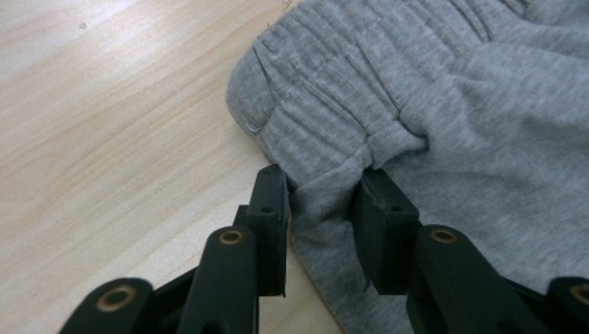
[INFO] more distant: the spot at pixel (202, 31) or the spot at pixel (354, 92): the spot at pixel (202, 31)
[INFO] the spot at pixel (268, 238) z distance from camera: 0.071 meters
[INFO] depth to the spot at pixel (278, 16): 0.147 meters
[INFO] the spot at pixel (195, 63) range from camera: 0.141 meters
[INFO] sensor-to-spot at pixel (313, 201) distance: 0.091 meters
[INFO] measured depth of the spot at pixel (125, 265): 0.117 meters
